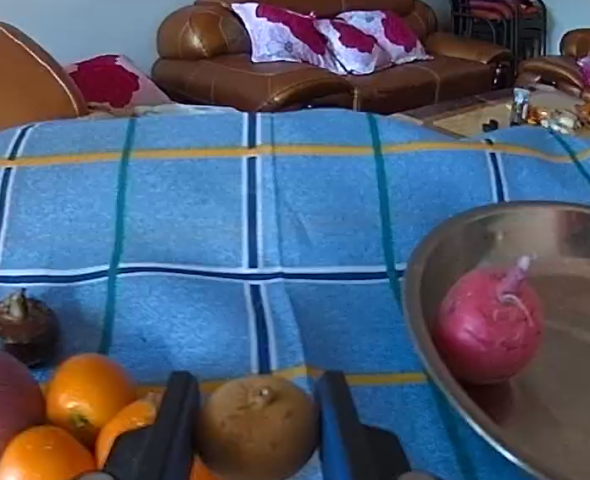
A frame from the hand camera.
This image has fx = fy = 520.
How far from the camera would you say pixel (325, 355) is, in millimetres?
235 millimetres
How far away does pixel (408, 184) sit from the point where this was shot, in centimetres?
30.9 centimetres
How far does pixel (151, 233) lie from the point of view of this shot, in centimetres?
29.4 centimetres
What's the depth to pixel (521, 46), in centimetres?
349.7 centimetres
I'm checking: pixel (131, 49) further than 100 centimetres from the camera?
Yes
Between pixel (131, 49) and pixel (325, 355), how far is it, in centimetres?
256.1 centimetres
